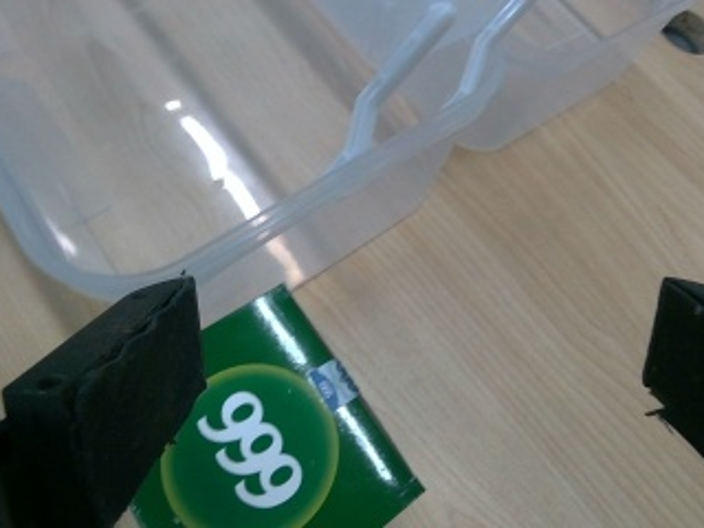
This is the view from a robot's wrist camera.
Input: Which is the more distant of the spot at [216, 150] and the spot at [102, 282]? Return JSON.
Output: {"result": "spot at [216, 150]"}
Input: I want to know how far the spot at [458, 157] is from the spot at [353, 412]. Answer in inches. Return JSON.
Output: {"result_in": 7.5}
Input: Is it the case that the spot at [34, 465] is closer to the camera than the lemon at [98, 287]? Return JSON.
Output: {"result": null}
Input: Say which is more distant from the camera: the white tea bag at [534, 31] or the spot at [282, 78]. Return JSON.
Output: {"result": null}
